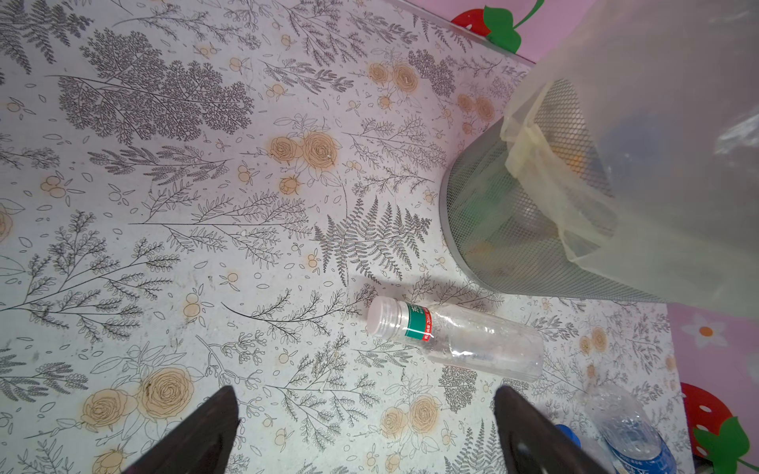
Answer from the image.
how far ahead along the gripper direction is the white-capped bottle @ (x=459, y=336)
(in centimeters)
13.6 centimeters
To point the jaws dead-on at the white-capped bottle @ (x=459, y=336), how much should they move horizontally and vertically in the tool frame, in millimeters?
89 millimeters to the right and 107 millimeters down
